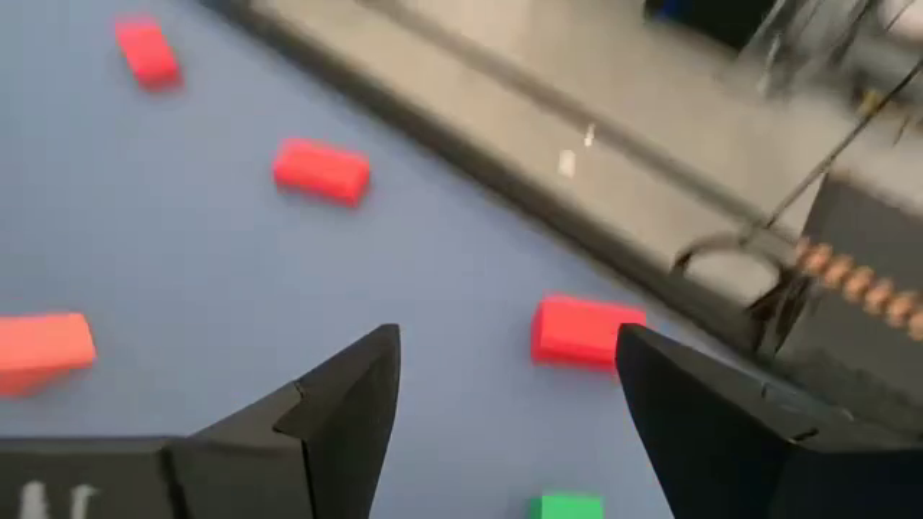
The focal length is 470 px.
(1) If horizontal pixel positions are counted from the image's left edge, is the salmon-orange block at pixel [46, 340]'s value larger or smaller than the gripper's?
Solution: Smaller
(2) Setting something down next to the salmon-orange block at pixel [46, 340] but not between the salmon-orange block at pixel [46, 340] and the red block at pixel [574, 323], which side of the salmon-orange block at pixel [46, 340] should it go, right or left?
Solution: Left
